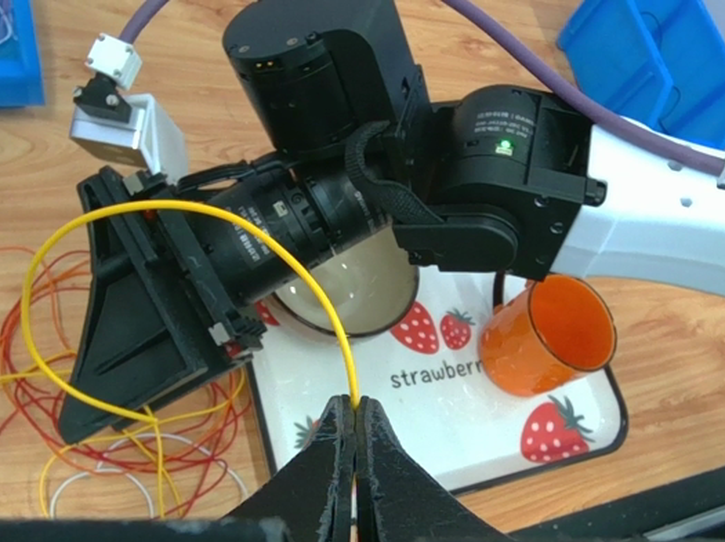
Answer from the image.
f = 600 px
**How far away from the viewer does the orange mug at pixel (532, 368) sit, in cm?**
about 49.6 cm

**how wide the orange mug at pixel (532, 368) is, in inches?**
about 4.5 in

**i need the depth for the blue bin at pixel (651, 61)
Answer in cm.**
about 66.9 cm

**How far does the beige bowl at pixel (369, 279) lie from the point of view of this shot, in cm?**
about 50.2 cm

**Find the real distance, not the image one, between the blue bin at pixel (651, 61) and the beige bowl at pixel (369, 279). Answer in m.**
about 0.448 m

